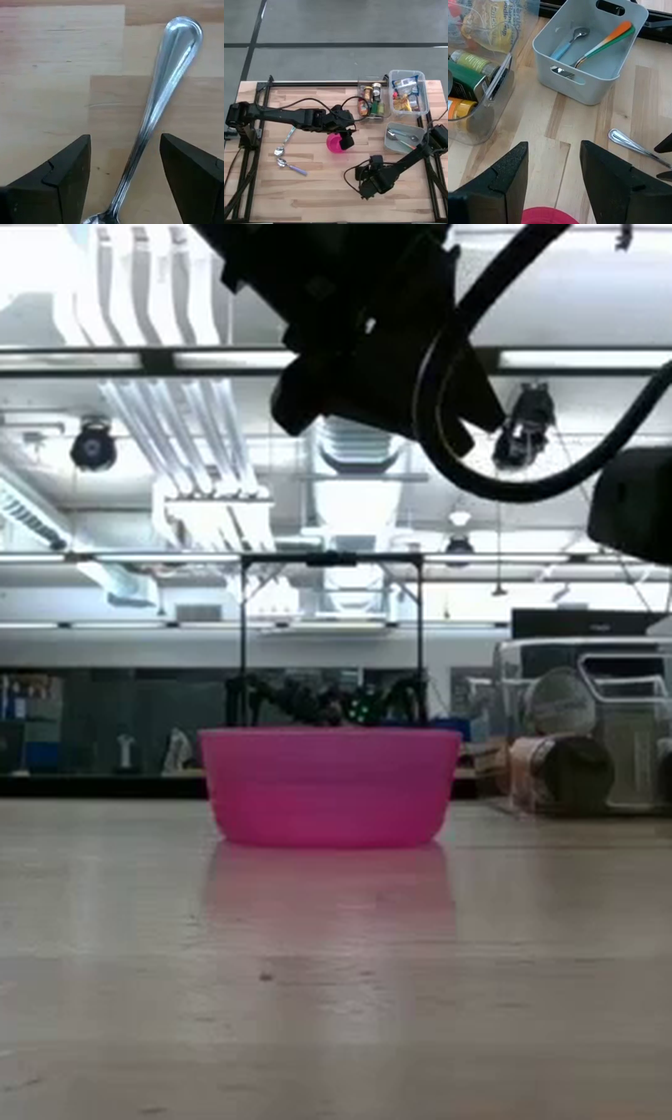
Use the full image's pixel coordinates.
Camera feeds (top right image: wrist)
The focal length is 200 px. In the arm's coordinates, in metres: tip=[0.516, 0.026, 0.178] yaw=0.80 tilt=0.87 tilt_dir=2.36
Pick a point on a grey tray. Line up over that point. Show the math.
Grey tray: pixel (605, 66)
Going straight down, the gripper lands at: (543, 197)
Error right in the picture ~ 0.121 m
Error up in the picture ~ 0.233 m
Picture right, in the arm's axes = (cos(yaw), sin(yaw)) = (cos(0.80), sin(0.80)) = (0.697, 0.717)
Picture up, in the arm's axes = (-sin(yaw), cos(yaw)) = (-0.717, 0.697)
Move = error right * picture right + error up * picture up = 0.121 * (0.697, 0.717) + 0.233 * (-0.717, 0.697) = (-0.083, 0.249) m
Goal = tip + move = (0.516, 0.026) + (-0.083, 0.249) = (0.433, 0.275) m
Length of the move = sqrt((-0.083)**2 + 0.249**2) = 0.262 m
Lined up before moving (within 0.02 m)? 0.262 >= 0.02, so no
